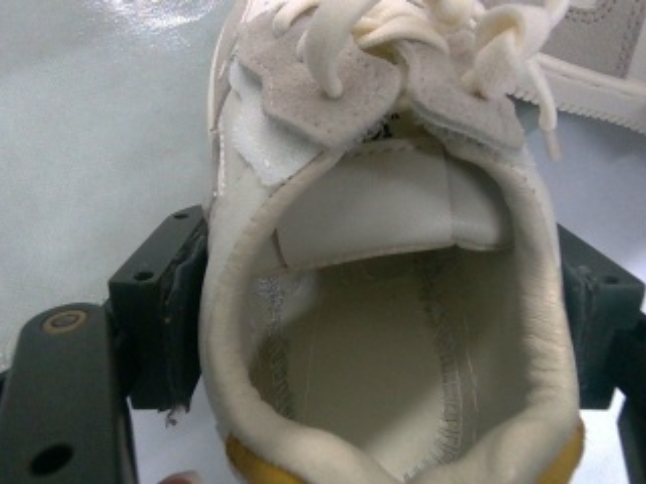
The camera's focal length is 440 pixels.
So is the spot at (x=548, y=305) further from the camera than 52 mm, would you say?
Yes.
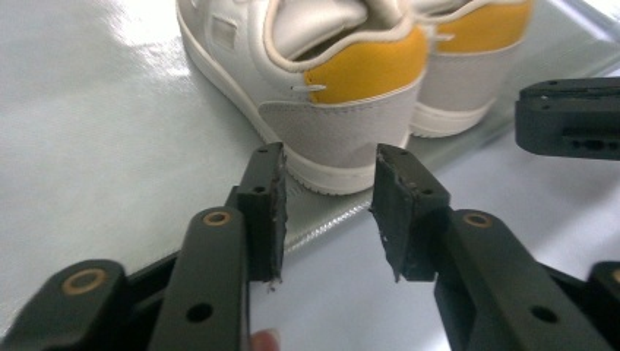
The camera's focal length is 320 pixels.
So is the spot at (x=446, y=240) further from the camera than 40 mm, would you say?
Yes.
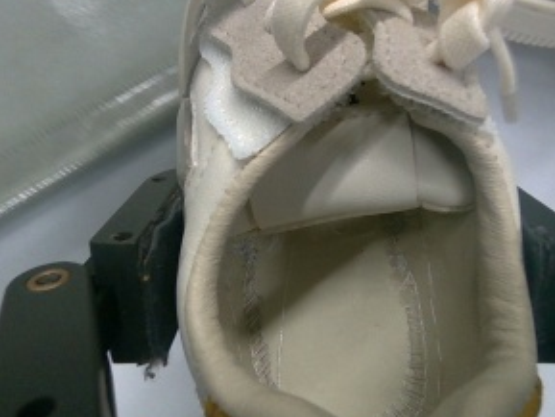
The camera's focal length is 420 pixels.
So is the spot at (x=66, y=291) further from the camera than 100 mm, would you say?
No.
